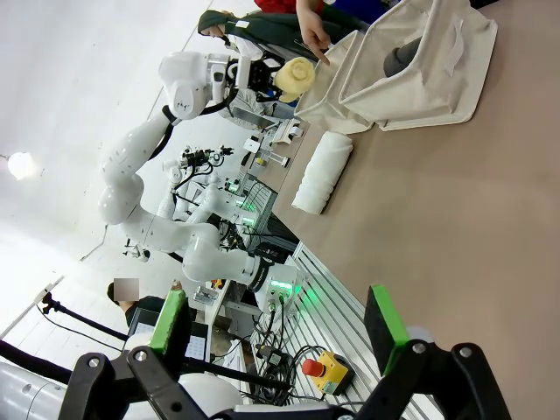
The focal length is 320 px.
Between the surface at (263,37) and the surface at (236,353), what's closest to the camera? the surface at (236,353)
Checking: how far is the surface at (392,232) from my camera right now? 0.49 m
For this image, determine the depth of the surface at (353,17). 2.13 m
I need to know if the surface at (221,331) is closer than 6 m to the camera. yep
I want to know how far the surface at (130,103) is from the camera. 3.93 m
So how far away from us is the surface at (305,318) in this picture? 0.93 m
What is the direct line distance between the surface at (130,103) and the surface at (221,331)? 3.33 m
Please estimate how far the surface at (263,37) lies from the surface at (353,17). 0.87 m
